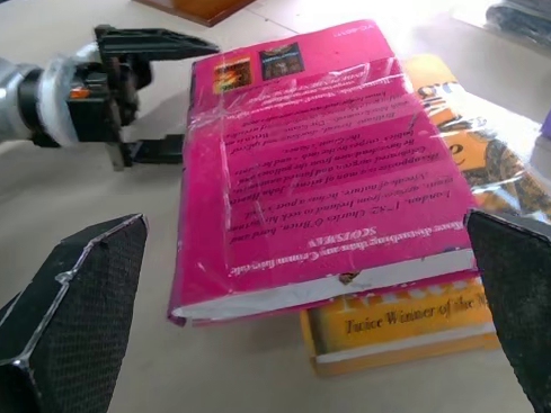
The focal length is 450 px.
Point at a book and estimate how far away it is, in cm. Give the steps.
Location: (327, 191)
Opposite edges: (181, 196), (441, 139)
Span in the image = √((441 − 181)² + (196 − 139)²) = 266 px
True span ≈ 14.4 cm
Distance from the camera = focal length × true span / span in the image = 450 × 14.4 / 266 = 24.4 cm
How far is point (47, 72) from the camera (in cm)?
29.4
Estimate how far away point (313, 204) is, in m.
0.221
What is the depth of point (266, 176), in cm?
24.0
